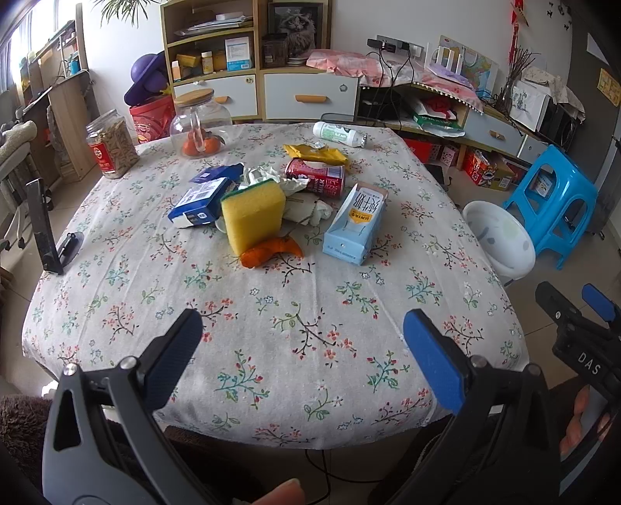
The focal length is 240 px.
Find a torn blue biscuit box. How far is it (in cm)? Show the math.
Location: (348, 239)
Edges: (336, 214), (377, 229)
Span in the image = sqrt((377 - 336)^2 + (229 - 214)^2) = 44 px
Physical span: about 5.1 cm
Depth = focal length * physical span / span in the image = 240 * 5.1 / 44 = 27.8 cm
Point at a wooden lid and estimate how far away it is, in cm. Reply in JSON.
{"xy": [195, 97], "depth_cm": 35.9}
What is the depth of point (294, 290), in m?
0.251
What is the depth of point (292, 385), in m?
0.183
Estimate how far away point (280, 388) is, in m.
0.181
